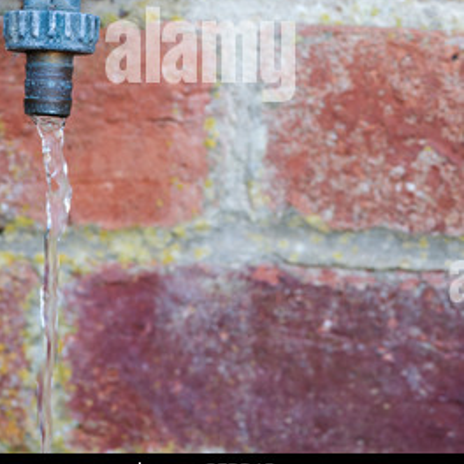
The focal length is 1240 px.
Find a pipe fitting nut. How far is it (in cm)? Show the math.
Pixel: (51, 30)
Edge pixels: (4, 29), (97, 34)
Span in pixels = √((97 − 4)² + (34 − 29)²) = 93 px
Real span ≈ 3.1 cm
Depth = focal length × real span / span in pixels = 1240 × 3.1 / 93 = 41.3 cm
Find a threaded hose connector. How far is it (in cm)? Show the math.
Pixel: (48, 83)
Edge pixels: (46, 116), (50, 51)
Span in pixels = √((50 − 46)² + (116 − 51)²) = 65 px
Real span ≈ 2.2 cm
Depth = focal length × real span / span in pixels = 1240 × 2.2 / 65 = 42.0 cm
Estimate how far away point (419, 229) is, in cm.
49.1
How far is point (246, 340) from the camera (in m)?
0.490
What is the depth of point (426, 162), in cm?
49.1
